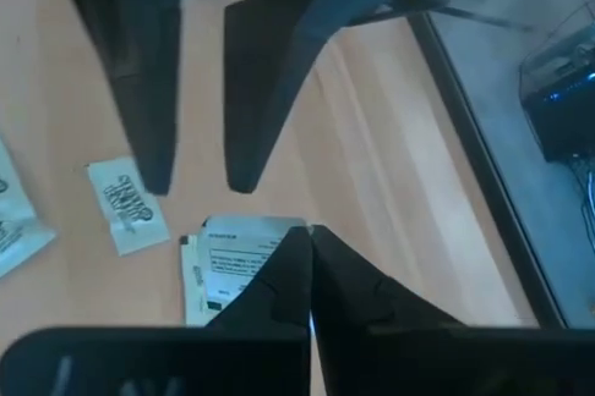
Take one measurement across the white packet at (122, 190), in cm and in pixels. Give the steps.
Actual size ≈ 6.0 cm
Edges: (111, 161), (145, 246)
Size in the image = √((145 − 111)² + (246 − 161)²) = 92 px
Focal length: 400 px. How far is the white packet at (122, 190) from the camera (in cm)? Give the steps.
Depth = focal length × actual size ÷ size in the image = 400 × 6.0 ÷ 92 = 26.1 cm
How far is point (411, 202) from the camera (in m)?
0.387
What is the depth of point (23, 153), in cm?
23.5
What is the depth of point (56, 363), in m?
0.036
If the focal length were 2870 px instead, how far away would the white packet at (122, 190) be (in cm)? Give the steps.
Depth = focal length × actual size ÷ size in the image = 2870 × 6.0 ÷ 92 = 187.2 cm
